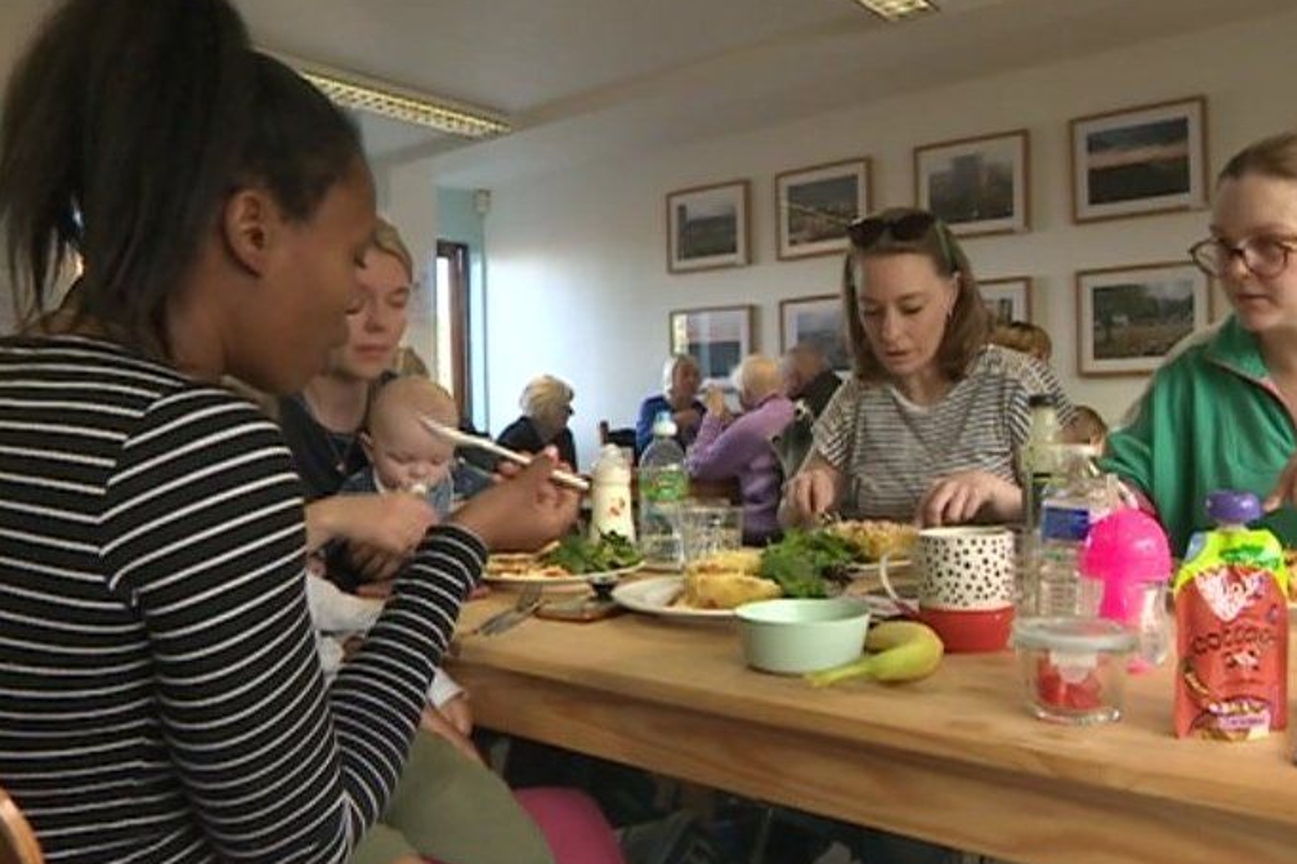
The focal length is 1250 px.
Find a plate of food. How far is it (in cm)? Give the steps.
Location: (701, 587)
Endpoints: (614, 599), (775, 582)
Apparent size = √((775 − 614)² + (599 − 582)²) = 162 px
True size ≈ 14.2 cm
Depth = focal length × true size / apparent size = 1250 × 14.2 / 162 = 109.6 cm
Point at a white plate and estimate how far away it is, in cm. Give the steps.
Location: (557, 578)
Endpoints: (485, 582), (642, 568)
Apparent size = √((642 − 485)² + (582 − 568)²) = 158 px
True size ≈ 15.8 cm
Depth = focal length × true size / apparent size = 1250 × 15.8 / 158 = 125.0 cm
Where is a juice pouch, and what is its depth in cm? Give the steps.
Location: (1231, 629)
Endpoints: (1227, 739), (1237, 492)
Apparent size = √((1237 − 1227)² + (739 − 492)²) = 247 px
True size ≈ 15.0 cm
Depth = focal length × true size / apparent size = 1250 × 15.0 / 247 = 75.9 cm
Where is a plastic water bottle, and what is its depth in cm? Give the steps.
Location: (1033, 492)
Endpoints: (1026, 614), (1043, 394)
Apparent size = √((1043 − 1026)² + (614 − 394)²) = 221 px
True size ≈ 21.7 cm
Depth = focal length × true size / apparent size = 1250 × 21.7 / 221 = 122.7 cm
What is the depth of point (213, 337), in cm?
80.1
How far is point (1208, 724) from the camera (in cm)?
75.7
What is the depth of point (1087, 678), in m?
0.790
